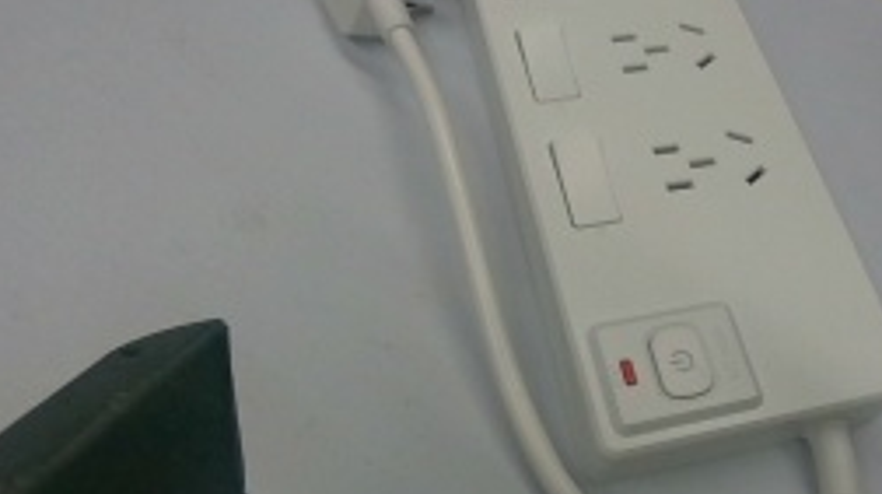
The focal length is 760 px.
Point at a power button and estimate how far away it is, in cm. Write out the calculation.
Location: (677, 348)
Edge pixels: (671, 328), (692, 399)
Span in the image = sqrt((692 - 671)^2 + (399 - 328)^2) = 74 px
Actual span: about 1.8 cm
Depth = focal length * actual span / span in the image = 760 * 1.8 / 74 = 18.5 cm
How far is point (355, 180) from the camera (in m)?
0.236
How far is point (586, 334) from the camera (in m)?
0.192
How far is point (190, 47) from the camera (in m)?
0.256
